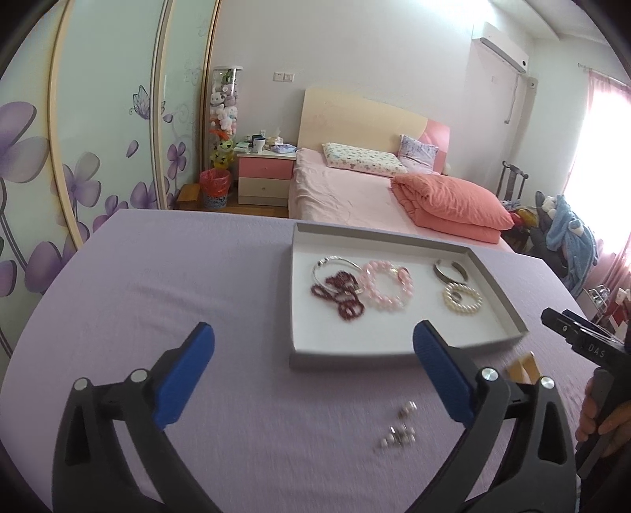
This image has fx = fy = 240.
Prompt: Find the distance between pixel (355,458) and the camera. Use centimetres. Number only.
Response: 14.3

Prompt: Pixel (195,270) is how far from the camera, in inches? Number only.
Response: 11.2

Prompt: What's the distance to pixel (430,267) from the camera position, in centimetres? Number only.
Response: 37.0

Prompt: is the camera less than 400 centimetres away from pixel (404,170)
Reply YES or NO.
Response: YES.

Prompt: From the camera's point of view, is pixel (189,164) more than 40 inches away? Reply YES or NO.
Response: YES.

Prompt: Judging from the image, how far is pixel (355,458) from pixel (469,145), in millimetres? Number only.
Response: 2946

